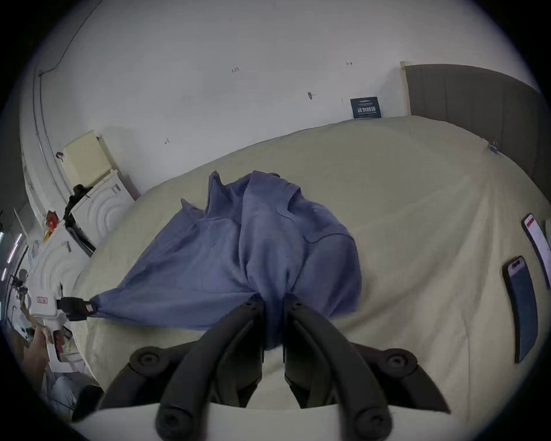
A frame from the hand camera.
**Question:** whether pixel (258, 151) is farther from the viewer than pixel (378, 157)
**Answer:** Yes

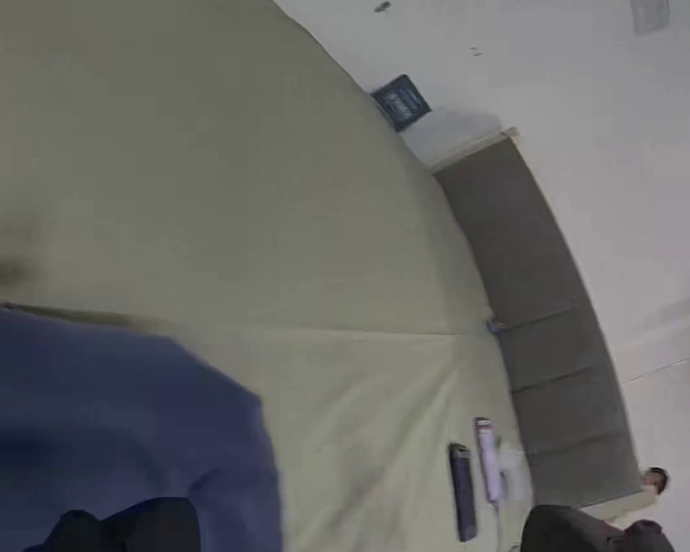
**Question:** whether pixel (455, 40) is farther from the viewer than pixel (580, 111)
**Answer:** No

